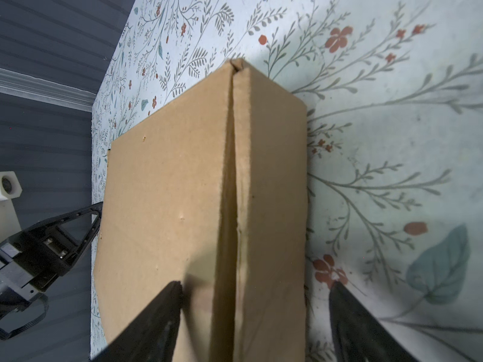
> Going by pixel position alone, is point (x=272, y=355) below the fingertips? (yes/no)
Yes
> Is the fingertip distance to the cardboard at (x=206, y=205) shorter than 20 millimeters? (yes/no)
No
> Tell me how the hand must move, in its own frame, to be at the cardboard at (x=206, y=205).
Left by 21 millimeters; up by 35 millimeters; forward by 15 millimeters
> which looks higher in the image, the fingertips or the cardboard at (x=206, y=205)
The cardboard at (x=206, y=205)
